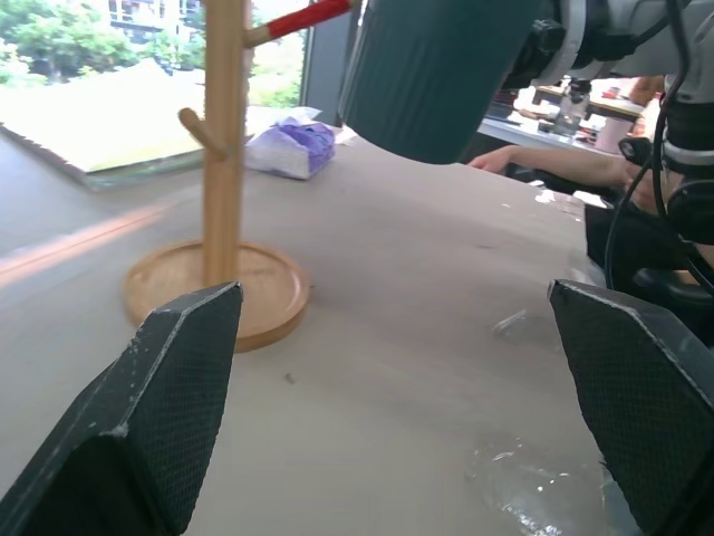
[request] Can you tell me whether the point at (187, 322) or the purple packet located at (292, 146) is closer to the camera?
[reply] The point at (187, 322)
[request] Which has the larger depth value, the point at (92, 192) or the red-tipped peg located at (301, 17)?
[reply] The point at (92, 192)
[request] how far between the red-tipped peg located at (301, 17) and the purple packet located at (292, 146)
Give it in centimeters.
[reply] 30.4 centimeters
